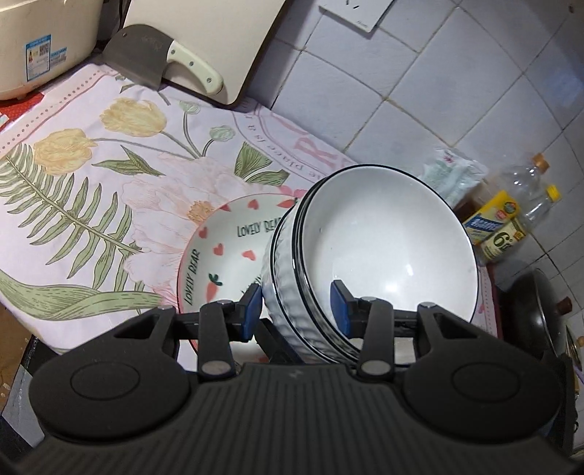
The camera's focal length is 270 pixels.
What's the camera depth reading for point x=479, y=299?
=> around 43.5 cm
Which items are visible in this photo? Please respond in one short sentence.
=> A patterned plate, a large white-lined container, two bottles, a floral tablecloth, a tiled wall and a black gripper are visible.
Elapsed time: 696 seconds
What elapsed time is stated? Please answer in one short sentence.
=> The stated elapsed time is 696 seconds.
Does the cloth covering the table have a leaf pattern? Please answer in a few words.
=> Yes, it does.
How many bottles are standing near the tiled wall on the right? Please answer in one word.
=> Two
